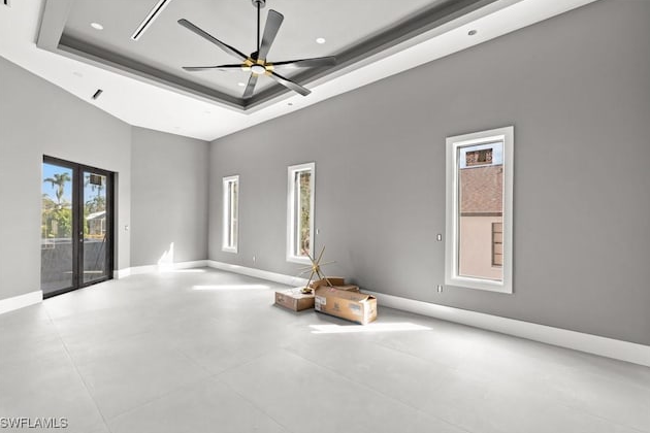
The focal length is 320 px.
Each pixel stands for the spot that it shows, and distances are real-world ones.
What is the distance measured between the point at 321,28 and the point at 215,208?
236 inches

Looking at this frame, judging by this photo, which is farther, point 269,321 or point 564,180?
point 269,321

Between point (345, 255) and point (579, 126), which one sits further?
point (345, 255)

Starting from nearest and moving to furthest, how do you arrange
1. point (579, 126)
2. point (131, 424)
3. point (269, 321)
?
point (131, 424) → point (579, 126) → point (269, 321)

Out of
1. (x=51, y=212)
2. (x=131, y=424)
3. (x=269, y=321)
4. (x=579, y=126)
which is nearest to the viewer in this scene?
(x=131, y=424)

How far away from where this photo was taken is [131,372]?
280cm

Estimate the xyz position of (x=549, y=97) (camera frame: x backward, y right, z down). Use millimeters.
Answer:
(-3510, 2503, -1330)

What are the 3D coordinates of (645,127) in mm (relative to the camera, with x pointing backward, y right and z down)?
(-3003, 3058, -852)

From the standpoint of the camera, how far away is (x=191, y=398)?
95.4 inches

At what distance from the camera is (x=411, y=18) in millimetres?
3860

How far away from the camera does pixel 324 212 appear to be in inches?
233

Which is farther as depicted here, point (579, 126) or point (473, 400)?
point (579, 126)

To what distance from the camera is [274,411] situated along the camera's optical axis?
2279 millimetres

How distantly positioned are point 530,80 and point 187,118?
252 inches

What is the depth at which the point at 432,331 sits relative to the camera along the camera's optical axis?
388 cm

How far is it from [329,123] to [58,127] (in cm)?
466

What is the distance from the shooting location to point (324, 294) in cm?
466

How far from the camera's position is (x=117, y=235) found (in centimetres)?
715

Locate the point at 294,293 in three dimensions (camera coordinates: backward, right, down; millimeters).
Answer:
(-5066, -489, 1231)

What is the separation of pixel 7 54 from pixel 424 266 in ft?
21.1

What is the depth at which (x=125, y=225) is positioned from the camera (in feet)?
24.1

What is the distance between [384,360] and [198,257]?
7.04 metres

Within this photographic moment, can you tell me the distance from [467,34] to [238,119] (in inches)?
193
